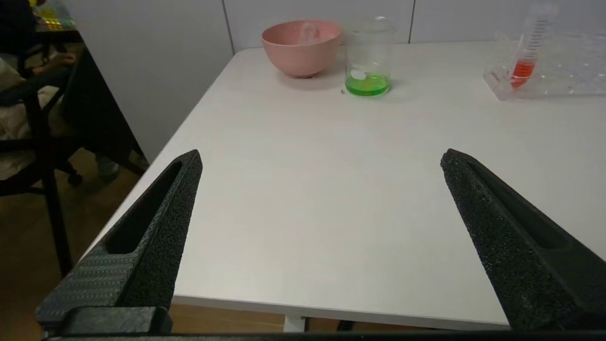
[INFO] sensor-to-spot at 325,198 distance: 34.3 cm.
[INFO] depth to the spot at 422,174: 35.8 cm.
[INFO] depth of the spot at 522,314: 7.6 cm.
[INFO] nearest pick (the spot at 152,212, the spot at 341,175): The spot at 152,212.
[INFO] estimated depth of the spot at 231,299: 26.4 cm.
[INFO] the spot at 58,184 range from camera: 151.5 cm.
